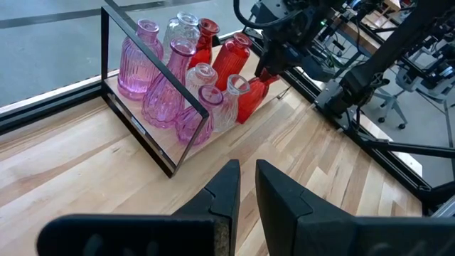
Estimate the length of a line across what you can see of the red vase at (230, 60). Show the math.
True size ≈ 4.9 cm
Edges: (218, 54), (242, 67)
Size in pixels = √((242 − 218)² + (67 − 54)²) = 27 px
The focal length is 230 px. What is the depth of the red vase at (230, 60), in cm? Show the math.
Depth = focal length × true size / size in pixels = 230 × 4.9 / 27 = 41.7 cm
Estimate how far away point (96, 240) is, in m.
0.035
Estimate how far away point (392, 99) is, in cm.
283.1
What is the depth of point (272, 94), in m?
0.570
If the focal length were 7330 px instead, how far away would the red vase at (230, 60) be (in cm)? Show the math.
Depth = focal length × true size / size in pixels = 7330 × 4.9 / 27 = 1330.3 cm
